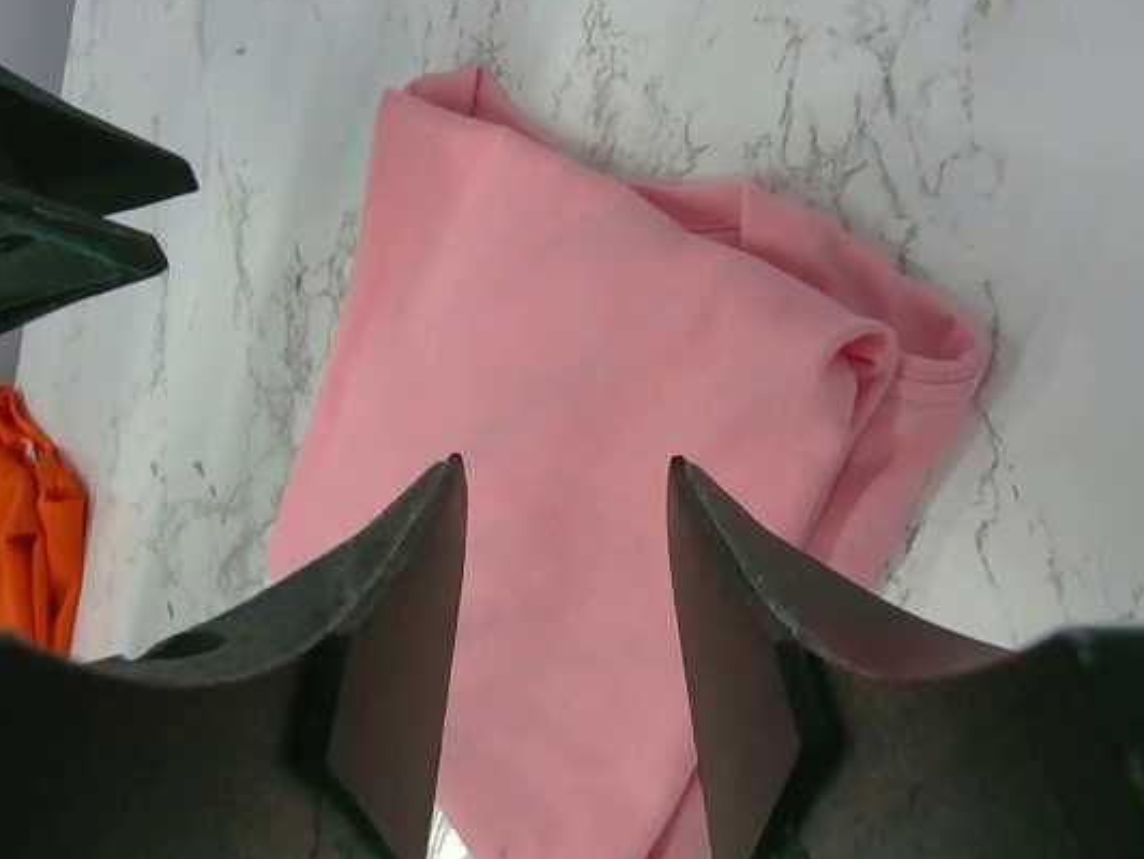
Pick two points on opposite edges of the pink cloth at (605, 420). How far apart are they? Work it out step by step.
Actual span ≈ 20.4 cm
Endpoints: (444, 803), (704, 185)
Span in the image = √((704 - 444)² + (803 - 185)²) = 670 px
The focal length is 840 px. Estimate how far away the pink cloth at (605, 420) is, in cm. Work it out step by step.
Distance = focal length · actual span / span in the image = 840 · 20.4 / 670 = 25.6 cm
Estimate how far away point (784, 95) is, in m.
0.232
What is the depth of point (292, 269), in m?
0.404
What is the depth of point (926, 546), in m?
0.203
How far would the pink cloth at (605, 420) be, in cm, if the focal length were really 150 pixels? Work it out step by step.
Distance = focal length · actual span / span in the image = 150 · 20.4 / 670 = 4.6 cm
